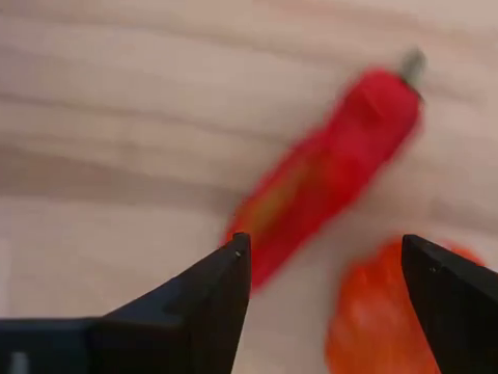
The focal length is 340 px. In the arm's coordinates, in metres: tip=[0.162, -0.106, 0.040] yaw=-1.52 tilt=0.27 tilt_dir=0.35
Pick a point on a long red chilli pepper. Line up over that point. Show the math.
Long red chilli pepper: pixel (327, 170)
Spot straight below the gripper: (328, 218)
Error right in the picture ≈ -0.001 m
Error up in the picture ≈ 0.022 m
Picture right, in the arm's axes = (cos(yaw), sin(yaw)) = (cos(-1.52), sin(-1.52)) = (0.051, -0.999)
Picture up, in the arm's axes = (-sin(yaw), cos(yaw)) = (0.999, 0.051)
Move = error right × picture right + error up × picture up = -0.001 × (0.051, -0.999) + 0.022 × (0.999, 0.051) = (0.022, 0.002) m
Target = tip + move = (0.162, -0.106) + (0.022, 0.002) = (0.184, -0.104) m
Length of the move = √(0.022² + 0.002²) = 0.022 m
Already lined up (within 0.02 m)? 0.022 ≥ 0.02, so no
